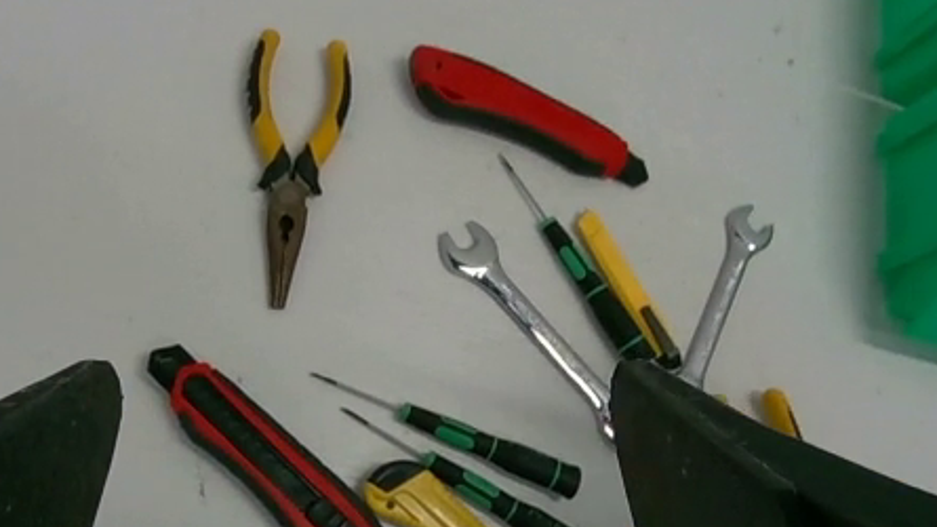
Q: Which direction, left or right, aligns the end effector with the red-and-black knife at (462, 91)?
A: Right
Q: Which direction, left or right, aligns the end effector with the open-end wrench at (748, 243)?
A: Right
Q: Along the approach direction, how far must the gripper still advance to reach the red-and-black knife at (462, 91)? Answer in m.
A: 0.299 m
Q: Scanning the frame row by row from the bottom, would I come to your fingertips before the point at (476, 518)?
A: No
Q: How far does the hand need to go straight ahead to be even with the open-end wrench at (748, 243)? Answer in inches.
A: 10.1 in
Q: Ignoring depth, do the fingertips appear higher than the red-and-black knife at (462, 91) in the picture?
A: No
